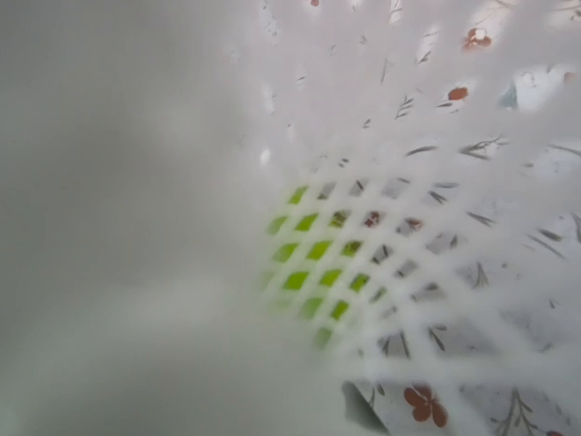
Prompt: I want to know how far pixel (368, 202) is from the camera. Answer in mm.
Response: Roughly 165 mm

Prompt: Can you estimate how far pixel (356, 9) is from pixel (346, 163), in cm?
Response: Roughly 9.3 cm

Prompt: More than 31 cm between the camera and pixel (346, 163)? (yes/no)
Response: No

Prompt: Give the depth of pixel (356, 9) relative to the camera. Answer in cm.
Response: Roughly 19.5 cm

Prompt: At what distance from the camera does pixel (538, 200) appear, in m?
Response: Roughly 0.155 m

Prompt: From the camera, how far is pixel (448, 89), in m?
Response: Roughly 0.174 m

